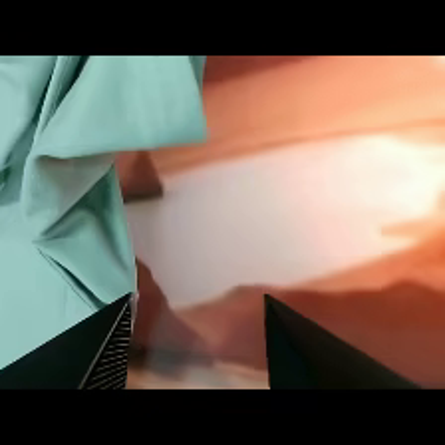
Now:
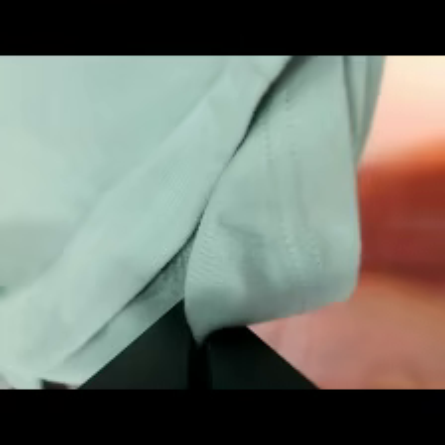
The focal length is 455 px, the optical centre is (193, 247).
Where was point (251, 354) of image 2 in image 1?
on the gripper
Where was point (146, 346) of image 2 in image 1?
on the gripper
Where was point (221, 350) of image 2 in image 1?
on the gripper
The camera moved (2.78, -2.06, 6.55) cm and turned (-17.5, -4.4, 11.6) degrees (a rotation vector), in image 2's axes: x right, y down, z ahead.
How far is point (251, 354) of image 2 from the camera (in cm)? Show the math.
In image 1: it moves with the camera, so can't triangulate
Depth by eye ≈ 13.9 cm
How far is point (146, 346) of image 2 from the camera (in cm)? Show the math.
In image 1: it moves with the camera, so can't triangulate
Depth by eye ≈ 14.3 cm
